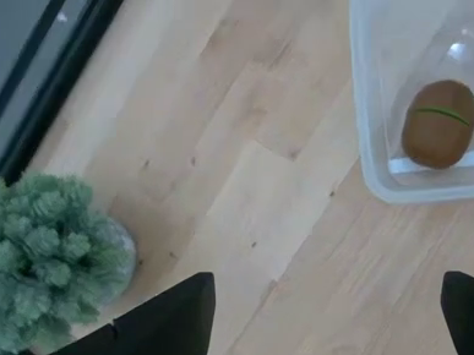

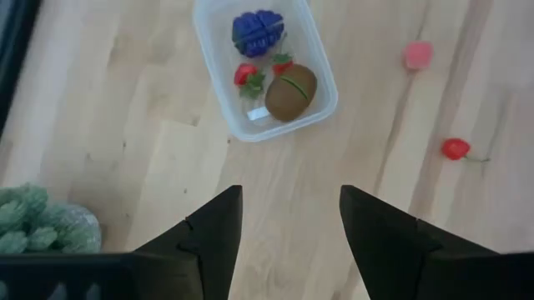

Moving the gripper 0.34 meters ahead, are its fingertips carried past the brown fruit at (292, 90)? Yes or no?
yes

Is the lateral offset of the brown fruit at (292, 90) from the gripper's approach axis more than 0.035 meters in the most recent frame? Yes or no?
no

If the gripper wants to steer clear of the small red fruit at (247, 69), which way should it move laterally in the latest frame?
right

